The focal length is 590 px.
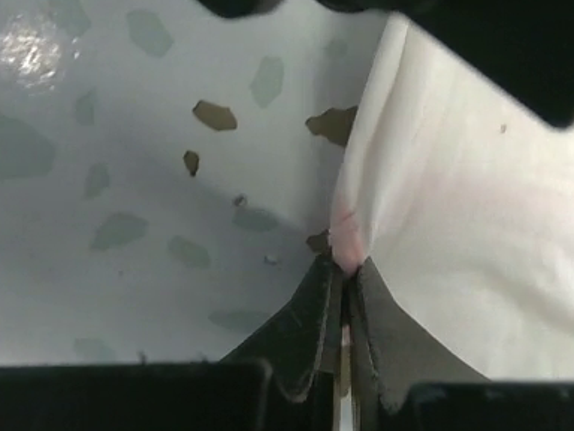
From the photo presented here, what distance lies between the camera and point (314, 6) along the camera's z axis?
13.0cm

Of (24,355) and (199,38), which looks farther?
(24,355)

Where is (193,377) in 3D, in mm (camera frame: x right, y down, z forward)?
(-5, 9, 35)

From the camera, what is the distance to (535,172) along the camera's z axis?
0.148 metres

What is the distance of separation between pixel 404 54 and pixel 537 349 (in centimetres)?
9.5

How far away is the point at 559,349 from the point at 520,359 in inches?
0.49

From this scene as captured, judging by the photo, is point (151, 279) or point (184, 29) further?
point (151, 279)

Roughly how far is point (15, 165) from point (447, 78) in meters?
0.101

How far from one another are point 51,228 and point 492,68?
0.132 meters

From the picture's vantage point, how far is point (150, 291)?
0.152 metres

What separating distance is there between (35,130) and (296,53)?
2.36 inches

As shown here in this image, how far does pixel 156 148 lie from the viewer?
13.8cm

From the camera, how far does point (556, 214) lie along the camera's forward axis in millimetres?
151

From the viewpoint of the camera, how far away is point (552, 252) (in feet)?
0.507

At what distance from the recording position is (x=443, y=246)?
154 mm

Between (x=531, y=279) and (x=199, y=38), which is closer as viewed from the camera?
(x=199, y=38)

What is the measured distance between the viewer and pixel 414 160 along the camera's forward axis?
0.474 feet

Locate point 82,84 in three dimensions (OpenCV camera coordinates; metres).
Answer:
(-0.044, -0.028, 0.131)

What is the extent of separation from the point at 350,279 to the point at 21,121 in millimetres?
79

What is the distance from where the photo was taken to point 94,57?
5.10 inches

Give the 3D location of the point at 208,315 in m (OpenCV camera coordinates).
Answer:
(-0.020, 0.026, 0.156)
